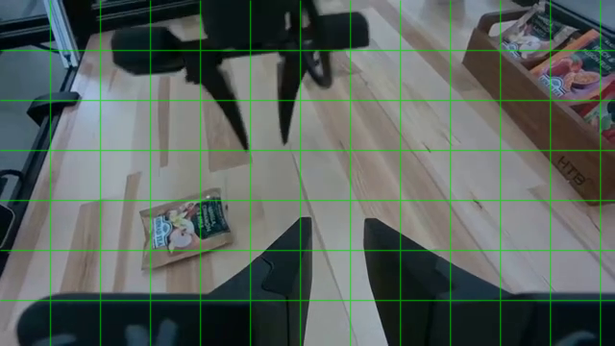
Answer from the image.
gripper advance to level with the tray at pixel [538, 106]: 22.3 centimeters
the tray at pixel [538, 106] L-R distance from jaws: Right by 22.2 centimeters
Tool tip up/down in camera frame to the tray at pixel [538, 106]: Up
